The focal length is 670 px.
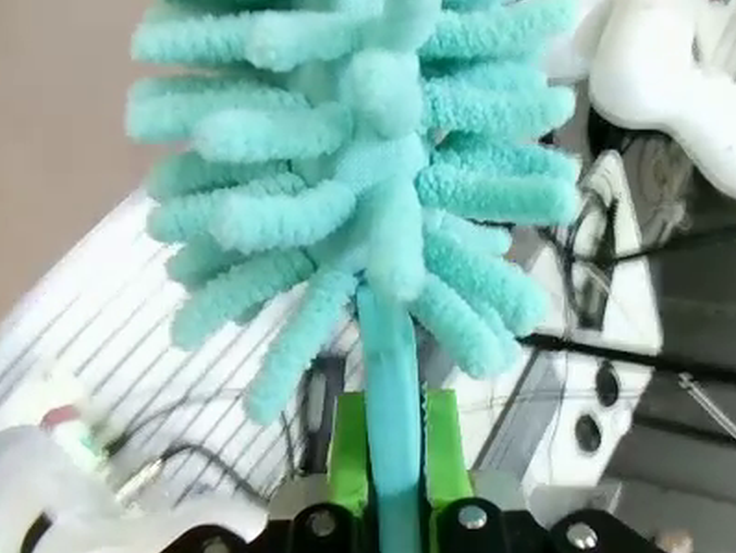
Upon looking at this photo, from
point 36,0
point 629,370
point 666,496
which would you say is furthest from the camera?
point 666,496

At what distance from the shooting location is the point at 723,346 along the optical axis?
2.820 metres

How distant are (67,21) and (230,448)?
21.30 inches

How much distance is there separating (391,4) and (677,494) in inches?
110.65

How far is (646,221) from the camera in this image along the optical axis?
305.1cm

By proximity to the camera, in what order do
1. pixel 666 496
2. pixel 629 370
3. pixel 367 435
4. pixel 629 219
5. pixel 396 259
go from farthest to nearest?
pixel 666 496 → pixel 629 370 → pixel 629 219 → pixel 367 435 → pixel 396 259

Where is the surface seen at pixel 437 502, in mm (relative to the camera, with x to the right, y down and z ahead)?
(12, 40, 114)

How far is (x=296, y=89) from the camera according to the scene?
0.103 meters

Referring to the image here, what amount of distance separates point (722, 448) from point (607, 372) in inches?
63.37

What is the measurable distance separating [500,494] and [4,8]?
509mm

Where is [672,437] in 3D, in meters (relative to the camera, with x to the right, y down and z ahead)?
(1.296, 0.693, 2.617)

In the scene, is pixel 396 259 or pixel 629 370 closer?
pixel 396 259

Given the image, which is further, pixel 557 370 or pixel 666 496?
pixel 666 496

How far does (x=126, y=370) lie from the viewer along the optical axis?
0.708 meters

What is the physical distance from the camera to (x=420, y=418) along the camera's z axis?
0.432ft

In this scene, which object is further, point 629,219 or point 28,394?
point 629,219

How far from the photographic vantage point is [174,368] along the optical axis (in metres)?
0.752

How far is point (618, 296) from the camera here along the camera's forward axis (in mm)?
1264

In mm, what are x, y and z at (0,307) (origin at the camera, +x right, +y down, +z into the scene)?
(-289, 25, 474)

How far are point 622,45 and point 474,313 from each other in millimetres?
707

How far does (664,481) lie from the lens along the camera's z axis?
2.499 meters

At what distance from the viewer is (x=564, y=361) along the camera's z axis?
1.147 meters

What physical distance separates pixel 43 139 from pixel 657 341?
1.384m
